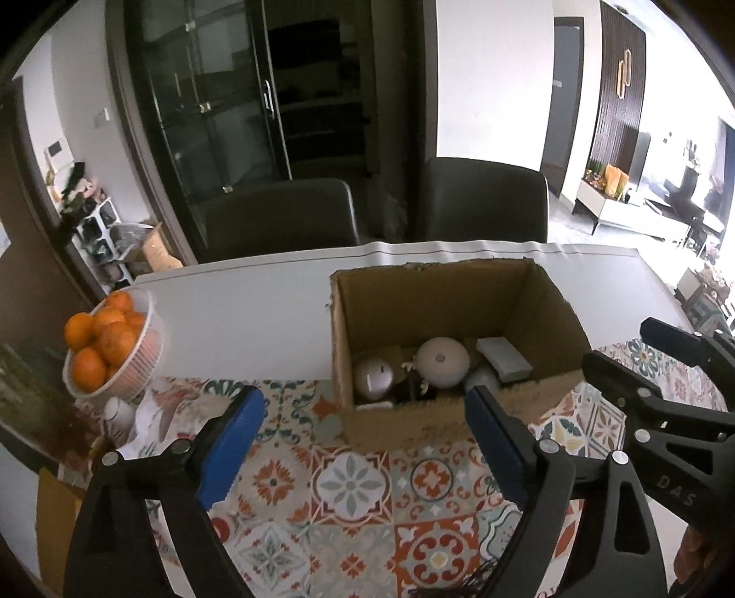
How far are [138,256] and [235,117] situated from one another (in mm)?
963

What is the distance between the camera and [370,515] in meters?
0.254

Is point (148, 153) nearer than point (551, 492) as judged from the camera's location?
No

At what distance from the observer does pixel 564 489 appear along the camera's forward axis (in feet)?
0.165

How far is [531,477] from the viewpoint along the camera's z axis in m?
0.061

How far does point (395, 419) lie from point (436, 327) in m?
0.183

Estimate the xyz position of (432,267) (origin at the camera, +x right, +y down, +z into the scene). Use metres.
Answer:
(0.070, -0.046, 0.285)

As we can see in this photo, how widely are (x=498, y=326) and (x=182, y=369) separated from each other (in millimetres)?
501

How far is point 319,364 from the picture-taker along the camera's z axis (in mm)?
393

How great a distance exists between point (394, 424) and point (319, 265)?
0.389 metres

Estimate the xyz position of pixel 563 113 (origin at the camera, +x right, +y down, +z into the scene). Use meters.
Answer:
(2.178, -2.182, 1.913)

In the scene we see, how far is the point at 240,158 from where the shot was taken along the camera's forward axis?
48.16 inches

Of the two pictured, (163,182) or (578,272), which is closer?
(578,272)

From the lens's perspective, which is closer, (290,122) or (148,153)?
(148,153)

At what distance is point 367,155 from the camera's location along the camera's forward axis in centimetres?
140.6

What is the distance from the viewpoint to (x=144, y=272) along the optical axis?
4.421 ft

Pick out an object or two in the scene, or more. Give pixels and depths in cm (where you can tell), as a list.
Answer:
- grey block [503, 359]: 32.4 cm
- small white jar [117, 412]
- open cardboard box [391, 318]: 33.9 cm
- tile-patterned mat [349, 483]: 28.1 cm

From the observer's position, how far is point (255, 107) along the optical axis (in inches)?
40.08
